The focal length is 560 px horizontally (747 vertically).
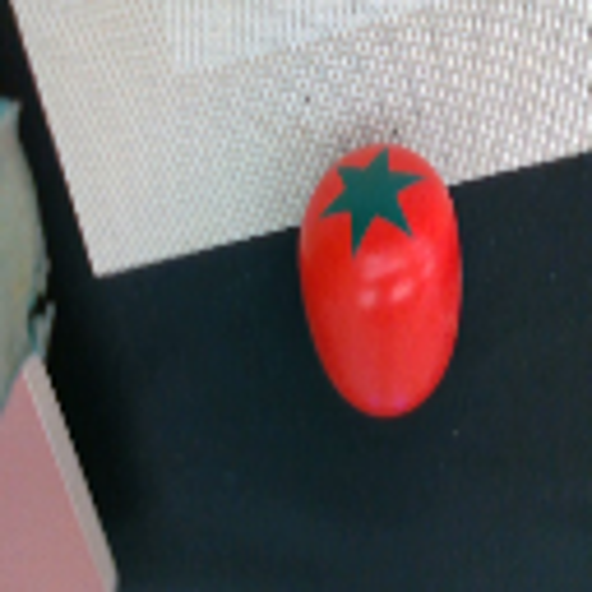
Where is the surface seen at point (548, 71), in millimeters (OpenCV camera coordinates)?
(77, -53, 174)

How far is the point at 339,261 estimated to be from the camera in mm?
166

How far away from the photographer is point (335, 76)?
0.180 metres

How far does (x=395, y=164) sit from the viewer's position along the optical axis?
170 mm

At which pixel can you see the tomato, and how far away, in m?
(381, 279), 0.161 m

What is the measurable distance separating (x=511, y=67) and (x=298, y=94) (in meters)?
0.066

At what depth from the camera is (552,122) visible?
0.180m

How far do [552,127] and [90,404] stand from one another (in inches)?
7.28

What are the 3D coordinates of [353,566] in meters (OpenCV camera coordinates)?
(0.026, 0.088, 0.252)

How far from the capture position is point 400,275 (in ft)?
0.527

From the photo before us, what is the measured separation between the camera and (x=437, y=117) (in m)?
0.182

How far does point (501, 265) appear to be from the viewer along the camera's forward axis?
19.5cm

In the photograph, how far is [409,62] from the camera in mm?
176

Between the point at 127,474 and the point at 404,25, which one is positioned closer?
the point at 404,25

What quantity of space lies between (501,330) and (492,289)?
0.014 meters

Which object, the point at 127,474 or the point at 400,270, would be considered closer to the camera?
the point at 400,270

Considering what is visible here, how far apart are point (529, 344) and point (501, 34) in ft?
0.272
